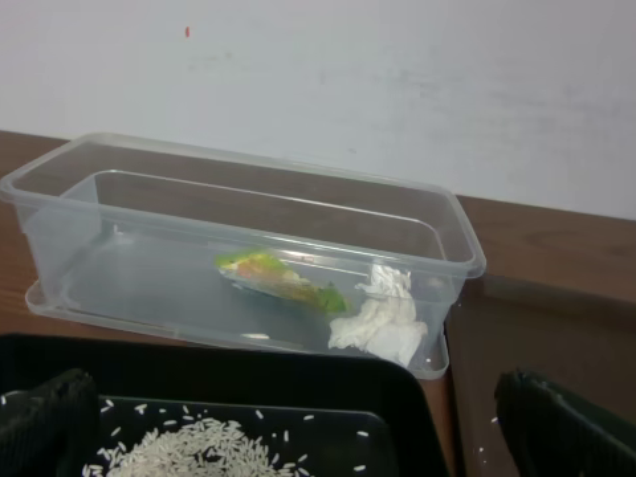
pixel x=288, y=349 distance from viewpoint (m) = 0.313
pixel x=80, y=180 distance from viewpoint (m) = 0.350
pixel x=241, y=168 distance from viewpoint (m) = 0.375
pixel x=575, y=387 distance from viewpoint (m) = 0.334
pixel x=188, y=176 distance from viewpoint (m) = 0.383
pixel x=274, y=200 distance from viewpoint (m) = 0.388
